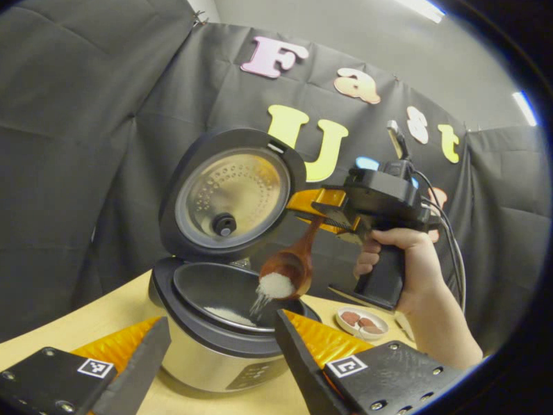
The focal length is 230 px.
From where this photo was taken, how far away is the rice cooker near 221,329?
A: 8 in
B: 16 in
A
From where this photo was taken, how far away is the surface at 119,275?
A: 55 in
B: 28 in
B
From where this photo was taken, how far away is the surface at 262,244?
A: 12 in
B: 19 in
B
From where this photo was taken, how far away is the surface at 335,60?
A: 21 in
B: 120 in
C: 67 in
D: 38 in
D
